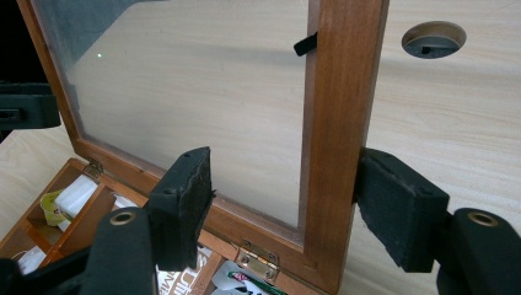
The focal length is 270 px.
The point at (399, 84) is 0.0 centimeters above the tabletop.
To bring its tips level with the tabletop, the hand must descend 9.9 centimeters.
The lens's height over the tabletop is 19.6 centimeters.
